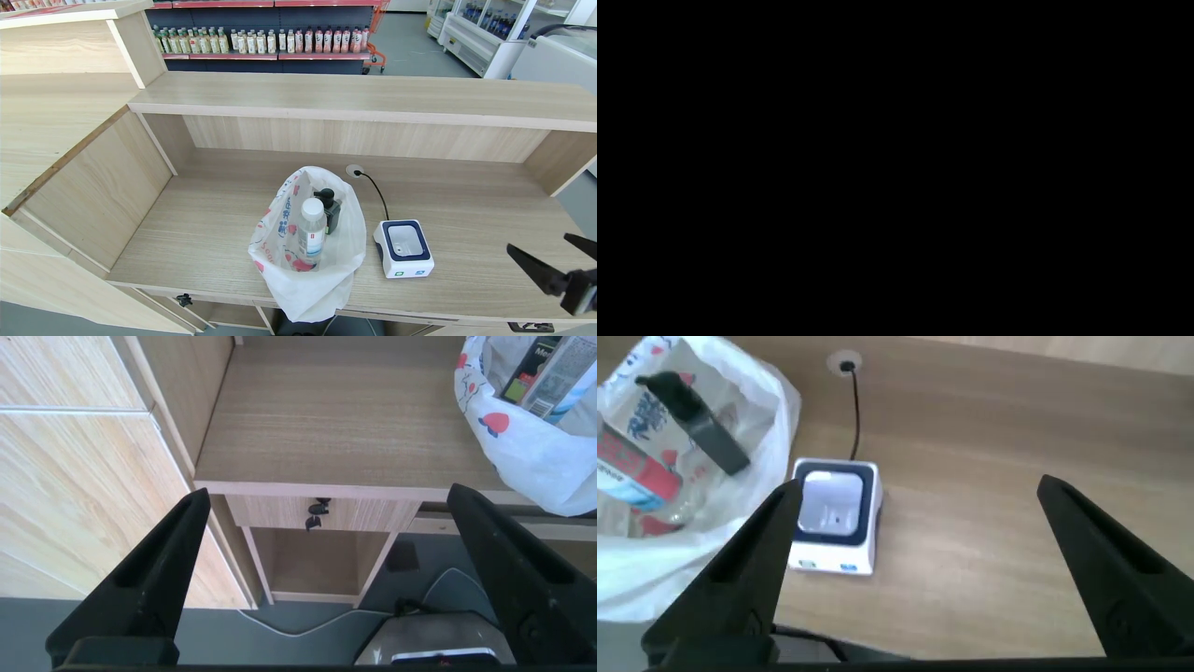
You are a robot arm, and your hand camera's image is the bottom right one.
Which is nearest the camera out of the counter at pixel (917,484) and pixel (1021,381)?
counter at pixel (917,484)
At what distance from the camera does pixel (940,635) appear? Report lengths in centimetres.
32.9
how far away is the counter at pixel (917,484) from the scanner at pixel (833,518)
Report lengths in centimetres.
14.1
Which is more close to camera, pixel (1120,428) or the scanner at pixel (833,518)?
scanner at pixel (833,518)
